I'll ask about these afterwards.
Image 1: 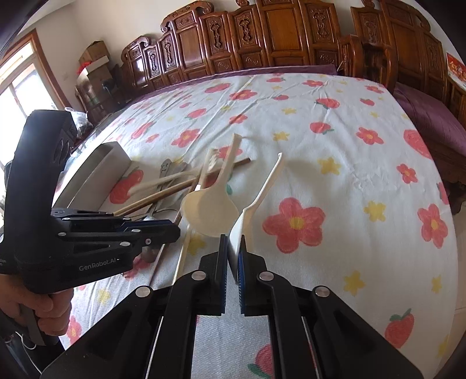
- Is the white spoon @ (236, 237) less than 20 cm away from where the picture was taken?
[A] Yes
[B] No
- [A]
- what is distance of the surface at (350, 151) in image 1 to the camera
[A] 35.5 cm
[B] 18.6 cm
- [B]
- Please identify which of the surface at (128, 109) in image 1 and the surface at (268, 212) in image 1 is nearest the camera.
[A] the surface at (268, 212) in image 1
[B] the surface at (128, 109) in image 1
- [A]
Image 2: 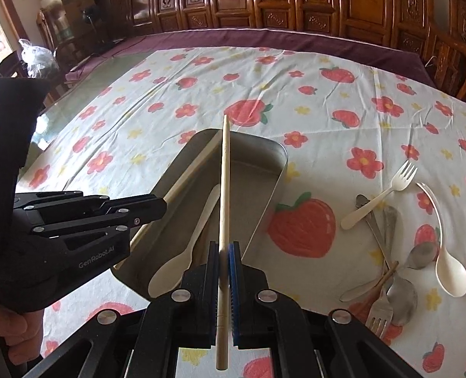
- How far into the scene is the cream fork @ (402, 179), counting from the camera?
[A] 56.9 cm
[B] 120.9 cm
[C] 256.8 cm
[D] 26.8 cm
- [D]
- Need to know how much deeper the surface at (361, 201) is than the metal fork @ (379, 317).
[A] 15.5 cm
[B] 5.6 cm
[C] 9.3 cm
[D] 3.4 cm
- [C]
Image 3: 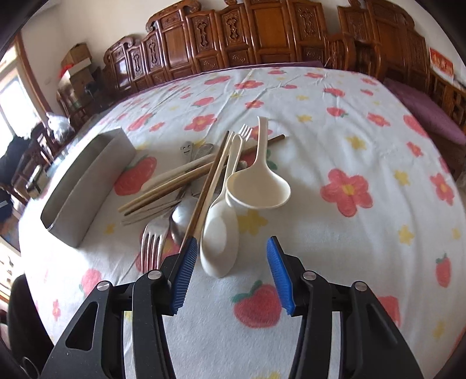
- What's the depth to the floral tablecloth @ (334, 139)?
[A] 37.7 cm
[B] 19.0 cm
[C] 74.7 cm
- [B]
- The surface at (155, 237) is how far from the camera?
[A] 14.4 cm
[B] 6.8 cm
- [A]
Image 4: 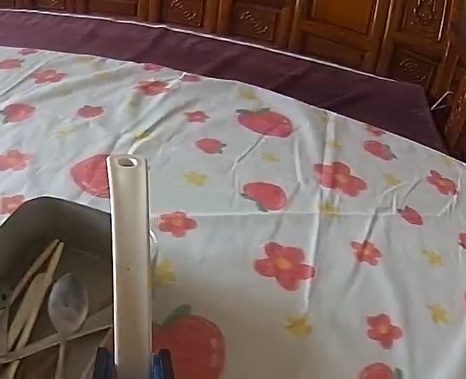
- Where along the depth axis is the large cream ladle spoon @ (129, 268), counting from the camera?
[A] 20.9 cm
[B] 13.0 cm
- [B]
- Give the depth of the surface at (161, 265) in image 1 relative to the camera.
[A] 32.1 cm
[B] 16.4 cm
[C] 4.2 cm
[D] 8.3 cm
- [B]
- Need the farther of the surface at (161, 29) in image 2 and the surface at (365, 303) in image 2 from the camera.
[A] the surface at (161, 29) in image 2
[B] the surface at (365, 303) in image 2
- [A]
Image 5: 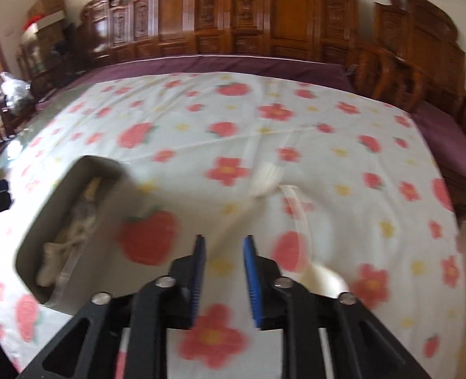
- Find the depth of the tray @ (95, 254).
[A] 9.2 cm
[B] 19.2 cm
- [B]
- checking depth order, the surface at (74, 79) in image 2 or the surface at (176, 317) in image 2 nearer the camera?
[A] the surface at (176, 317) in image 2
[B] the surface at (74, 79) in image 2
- [A]
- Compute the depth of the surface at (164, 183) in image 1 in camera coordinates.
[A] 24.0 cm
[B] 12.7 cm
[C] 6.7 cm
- [A]
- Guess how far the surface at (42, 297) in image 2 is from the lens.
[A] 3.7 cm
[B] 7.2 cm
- [B]
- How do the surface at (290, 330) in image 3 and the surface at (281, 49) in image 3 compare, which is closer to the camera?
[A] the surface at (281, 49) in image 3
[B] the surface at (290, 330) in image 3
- [B]
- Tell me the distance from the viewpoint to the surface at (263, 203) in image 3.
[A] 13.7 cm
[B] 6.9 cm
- [A]
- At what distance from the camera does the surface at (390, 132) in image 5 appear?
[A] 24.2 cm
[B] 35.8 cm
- [B]
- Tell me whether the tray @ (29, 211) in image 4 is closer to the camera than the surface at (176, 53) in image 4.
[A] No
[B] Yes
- [B]
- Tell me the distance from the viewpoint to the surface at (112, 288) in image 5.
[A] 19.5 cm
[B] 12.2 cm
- [A]
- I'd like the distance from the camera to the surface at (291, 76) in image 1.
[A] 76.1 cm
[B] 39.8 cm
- [B]
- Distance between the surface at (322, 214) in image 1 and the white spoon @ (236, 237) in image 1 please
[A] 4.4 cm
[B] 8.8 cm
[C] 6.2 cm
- [B]
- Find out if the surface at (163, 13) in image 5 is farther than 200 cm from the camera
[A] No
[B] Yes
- [A]
